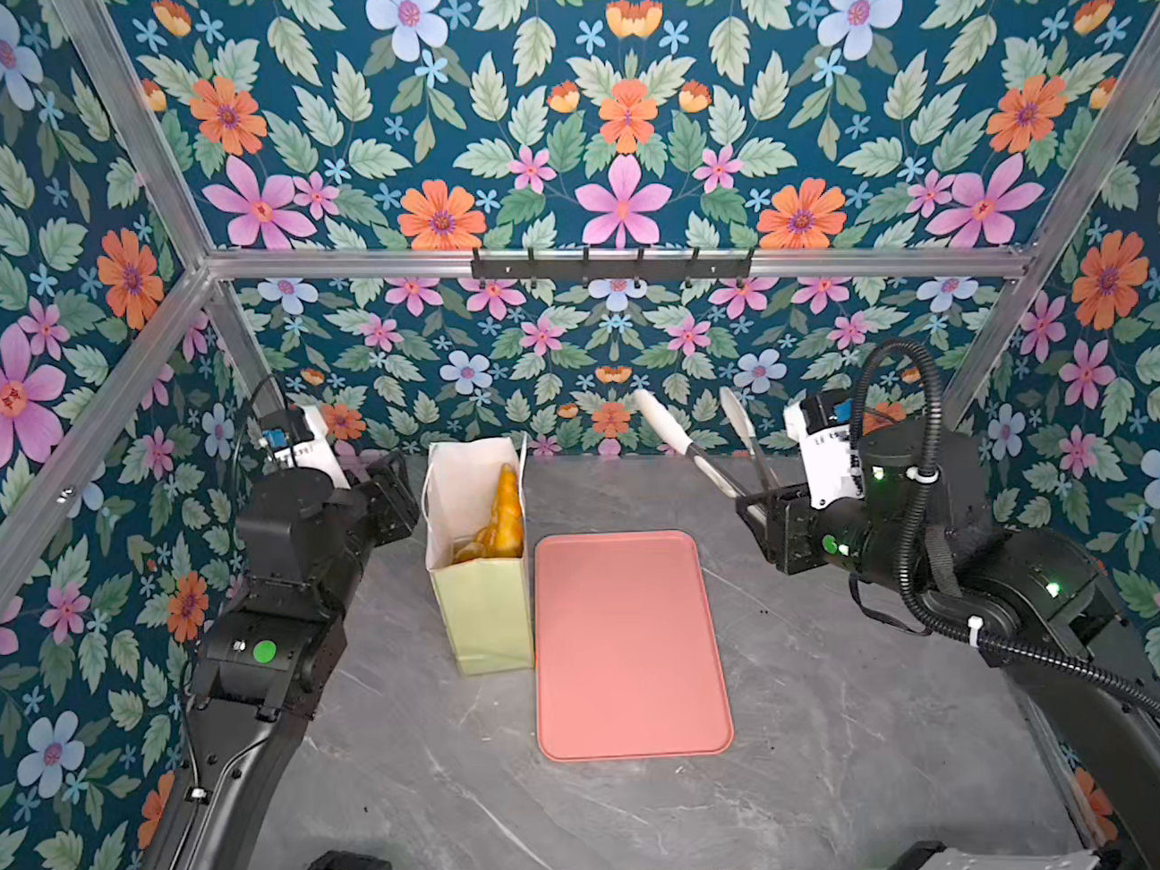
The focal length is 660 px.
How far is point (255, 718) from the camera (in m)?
0.43
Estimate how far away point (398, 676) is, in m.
0.96
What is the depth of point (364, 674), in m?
0.96
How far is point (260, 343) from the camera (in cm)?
107.5
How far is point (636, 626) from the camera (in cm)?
99.3
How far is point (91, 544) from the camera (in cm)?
77.0
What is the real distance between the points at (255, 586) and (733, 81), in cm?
77.0
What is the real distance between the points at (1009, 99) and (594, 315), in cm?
58.1
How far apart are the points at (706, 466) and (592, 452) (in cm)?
63.0
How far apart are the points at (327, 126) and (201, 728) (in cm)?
74.3
